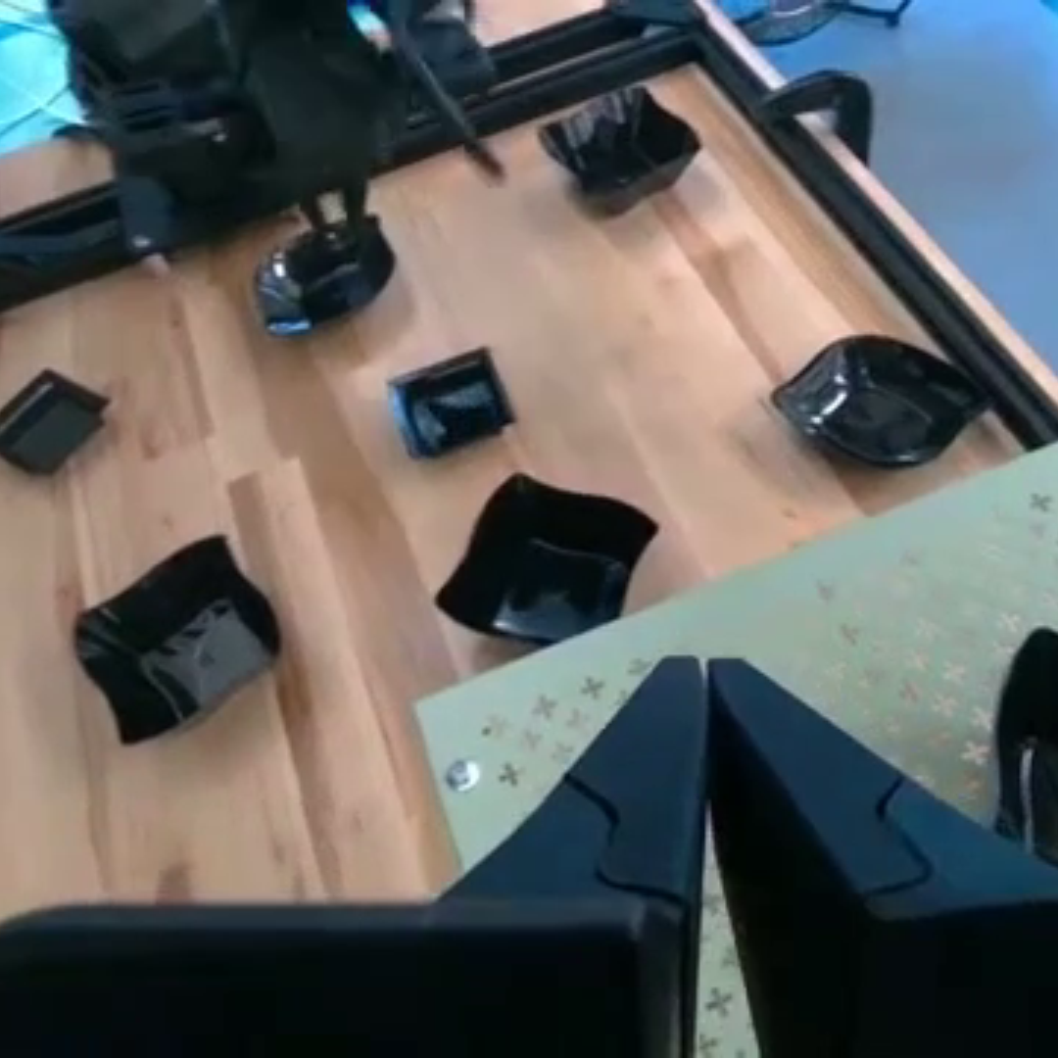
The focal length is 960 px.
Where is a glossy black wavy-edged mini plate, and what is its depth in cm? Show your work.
Location: (177, 642)
Opposite edges: (103, 689), (256, 590)
Apparent span = sqrt((256 - 103)^2 + (689 - 590)^2) = 182 px
Physical span ≈ 8.4 cm
Depth = focal length * physical span / apparent span = 960 * 8.4 / 182 = 44.3 cm
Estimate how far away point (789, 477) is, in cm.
51.0
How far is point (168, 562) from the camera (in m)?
0.481
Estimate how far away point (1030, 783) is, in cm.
25.9
